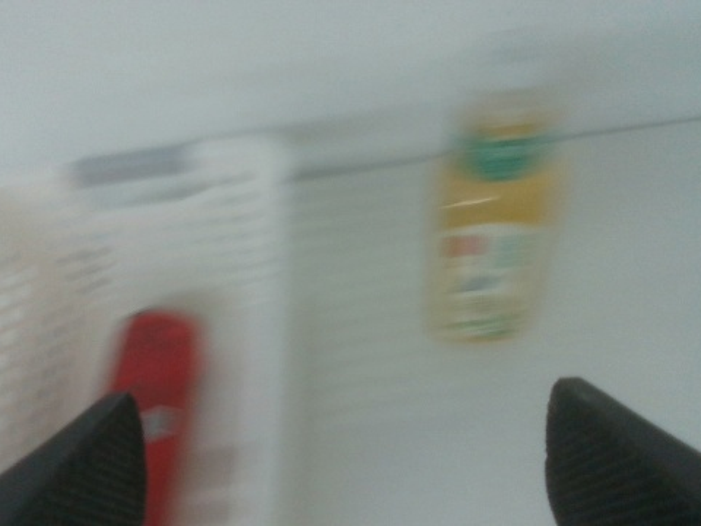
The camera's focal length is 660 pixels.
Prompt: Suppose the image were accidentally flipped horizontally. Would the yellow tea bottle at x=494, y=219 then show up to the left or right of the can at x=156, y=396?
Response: Left

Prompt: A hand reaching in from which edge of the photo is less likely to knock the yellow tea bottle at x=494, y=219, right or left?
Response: Left

